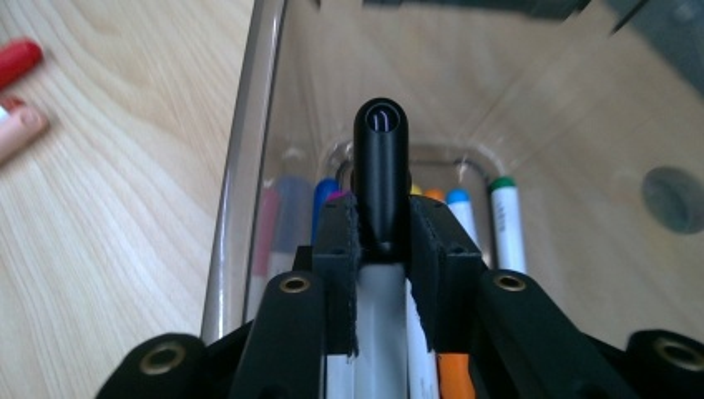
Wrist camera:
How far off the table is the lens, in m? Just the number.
0.223
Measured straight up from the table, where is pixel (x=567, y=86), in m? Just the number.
0.076
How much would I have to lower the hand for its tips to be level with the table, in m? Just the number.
0.115
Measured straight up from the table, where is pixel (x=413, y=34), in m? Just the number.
0.088
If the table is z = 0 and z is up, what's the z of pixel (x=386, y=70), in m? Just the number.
0.063
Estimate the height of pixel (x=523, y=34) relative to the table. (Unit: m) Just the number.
0.094
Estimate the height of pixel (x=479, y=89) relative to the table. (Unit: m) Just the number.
0.054
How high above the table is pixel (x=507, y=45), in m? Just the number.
0.086
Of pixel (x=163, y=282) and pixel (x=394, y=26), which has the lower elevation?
pixel (x=163, y=282)
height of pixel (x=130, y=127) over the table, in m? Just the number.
0.000
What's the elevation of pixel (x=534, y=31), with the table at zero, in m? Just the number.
0.096
